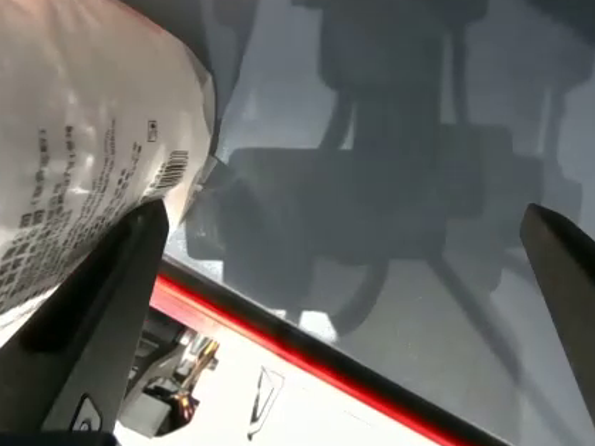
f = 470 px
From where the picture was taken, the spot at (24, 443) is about 62 mm away.
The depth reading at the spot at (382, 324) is 177 mm.
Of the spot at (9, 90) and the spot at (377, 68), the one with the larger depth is the spot at (377, 68).
